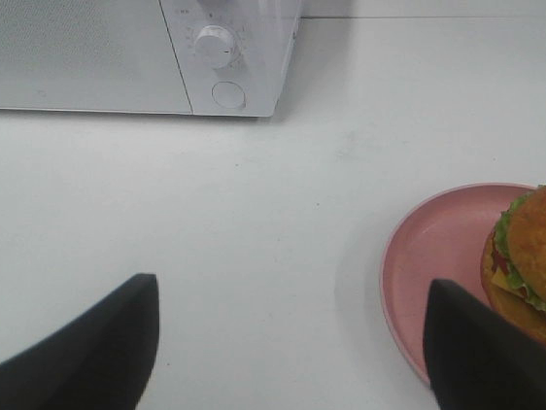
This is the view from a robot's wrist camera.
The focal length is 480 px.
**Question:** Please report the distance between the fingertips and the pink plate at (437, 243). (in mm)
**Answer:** around 325 millimeters

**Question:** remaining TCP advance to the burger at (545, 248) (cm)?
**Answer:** around 17.0 centimeters

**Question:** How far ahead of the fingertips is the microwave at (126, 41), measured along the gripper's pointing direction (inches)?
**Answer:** around 15.8 inches

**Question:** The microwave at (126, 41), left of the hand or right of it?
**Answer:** left

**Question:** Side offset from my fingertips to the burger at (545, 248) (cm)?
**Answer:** 16.1 centimeters to the right

